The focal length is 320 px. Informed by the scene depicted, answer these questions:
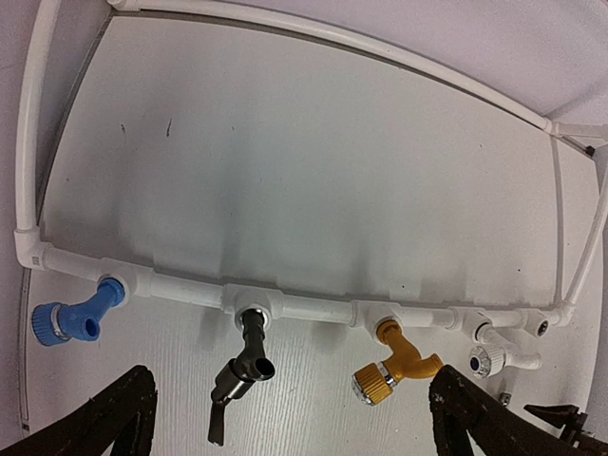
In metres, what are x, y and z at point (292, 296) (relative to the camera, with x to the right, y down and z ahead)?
(-0.004, 0.085, 0.360)

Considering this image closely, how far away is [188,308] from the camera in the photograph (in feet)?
1.158

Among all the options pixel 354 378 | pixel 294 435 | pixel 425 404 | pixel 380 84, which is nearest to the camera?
pixel 354 378

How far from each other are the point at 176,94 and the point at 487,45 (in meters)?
0.493

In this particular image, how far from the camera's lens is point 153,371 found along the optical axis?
33.2cm

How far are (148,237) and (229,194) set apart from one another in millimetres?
111

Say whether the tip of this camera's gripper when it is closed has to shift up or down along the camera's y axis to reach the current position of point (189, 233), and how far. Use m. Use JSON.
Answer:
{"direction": "up", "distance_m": 0.038}

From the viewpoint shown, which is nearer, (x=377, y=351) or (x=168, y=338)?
(x=168, y=338)

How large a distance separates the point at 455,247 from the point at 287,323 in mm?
268

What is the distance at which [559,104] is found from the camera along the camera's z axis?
0.497 meters

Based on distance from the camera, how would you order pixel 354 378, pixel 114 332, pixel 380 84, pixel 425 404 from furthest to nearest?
pixel 380 84
pixel 425 404
pixel 114 332
pixel 354 378

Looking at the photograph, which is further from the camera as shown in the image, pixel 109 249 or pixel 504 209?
pixel 504 209

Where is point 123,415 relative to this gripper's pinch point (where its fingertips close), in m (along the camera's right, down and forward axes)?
(-0.048, 0.002, -0.024)

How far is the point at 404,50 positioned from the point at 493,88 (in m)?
0.218

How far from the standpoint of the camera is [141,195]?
1.187ft

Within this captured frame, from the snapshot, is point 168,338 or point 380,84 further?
point 380,84

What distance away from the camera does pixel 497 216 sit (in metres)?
0.468

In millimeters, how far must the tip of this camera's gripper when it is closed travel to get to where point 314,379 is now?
311

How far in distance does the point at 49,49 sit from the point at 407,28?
20.01 inches

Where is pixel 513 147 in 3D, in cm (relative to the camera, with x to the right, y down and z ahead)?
(41.0, -13.9, 50.4)

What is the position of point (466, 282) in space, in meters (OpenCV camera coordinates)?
(0.257, 0.091, 0.435)

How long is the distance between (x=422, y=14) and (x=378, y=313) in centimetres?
42.7

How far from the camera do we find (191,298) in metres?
0.335

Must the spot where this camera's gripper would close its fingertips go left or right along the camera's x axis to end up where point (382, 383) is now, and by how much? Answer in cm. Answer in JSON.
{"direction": "right", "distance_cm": 7.9}

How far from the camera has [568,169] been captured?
0.544 meters

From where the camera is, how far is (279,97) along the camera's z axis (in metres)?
0.418

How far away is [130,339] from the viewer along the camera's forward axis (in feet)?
1.090
